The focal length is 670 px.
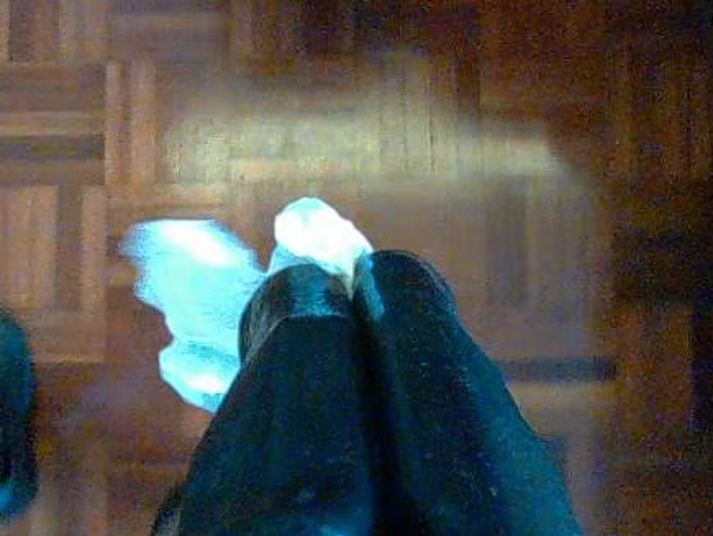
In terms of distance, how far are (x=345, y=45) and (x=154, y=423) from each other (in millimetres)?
429

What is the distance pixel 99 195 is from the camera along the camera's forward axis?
657 millimetres

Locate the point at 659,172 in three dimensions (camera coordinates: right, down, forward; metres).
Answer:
(0.313, -0.099, 0.688)

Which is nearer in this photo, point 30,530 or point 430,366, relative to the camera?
point 430,366

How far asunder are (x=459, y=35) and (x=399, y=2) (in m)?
0.071

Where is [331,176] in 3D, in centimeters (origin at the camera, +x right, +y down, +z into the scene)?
(-2.7, -9.4, 67.2)

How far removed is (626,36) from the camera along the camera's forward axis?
0.684m

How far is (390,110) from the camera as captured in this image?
67.2 cm

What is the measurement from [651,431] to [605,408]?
5.2 cm

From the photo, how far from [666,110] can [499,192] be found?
0.196 m

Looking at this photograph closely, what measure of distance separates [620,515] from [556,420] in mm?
115

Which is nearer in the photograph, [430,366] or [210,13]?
[430,366]

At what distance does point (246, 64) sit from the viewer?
66.7 cm

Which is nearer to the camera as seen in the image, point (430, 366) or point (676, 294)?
point (430, 366)

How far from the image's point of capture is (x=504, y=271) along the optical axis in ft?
2.226

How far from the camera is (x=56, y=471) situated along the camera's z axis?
0.652 m

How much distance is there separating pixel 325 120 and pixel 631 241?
33.9 centimetres

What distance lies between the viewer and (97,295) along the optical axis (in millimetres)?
654

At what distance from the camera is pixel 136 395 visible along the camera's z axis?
65.6 cm

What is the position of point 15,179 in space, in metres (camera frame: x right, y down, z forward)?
(-0.345, -0.090, 0.652)

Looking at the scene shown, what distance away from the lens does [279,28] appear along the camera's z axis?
2.196ft
